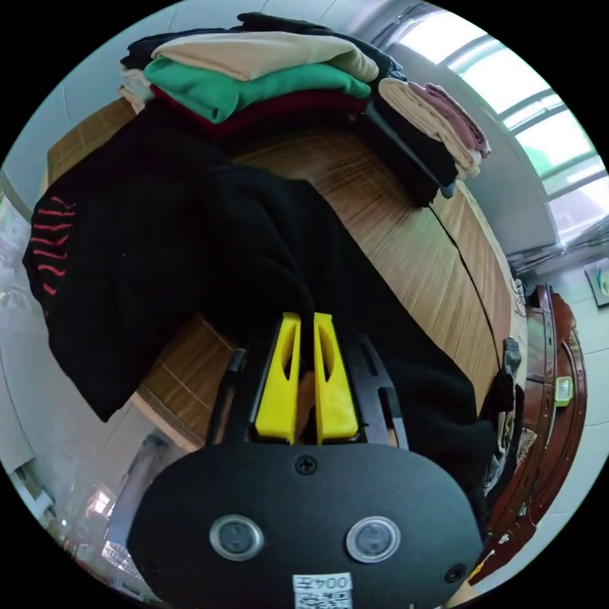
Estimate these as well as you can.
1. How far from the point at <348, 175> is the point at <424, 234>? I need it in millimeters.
approximately 230 millimeters
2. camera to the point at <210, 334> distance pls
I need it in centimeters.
approximately 18.3 centimeters
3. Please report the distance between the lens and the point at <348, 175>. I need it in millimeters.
approximately 332 millimeters
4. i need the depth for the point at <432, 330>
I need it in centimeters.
approximately 33.2 centimeters
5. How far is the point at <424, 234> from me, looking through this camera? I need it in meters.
approximately 0.393 meters
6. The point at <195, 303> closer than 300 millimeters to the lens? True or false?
true
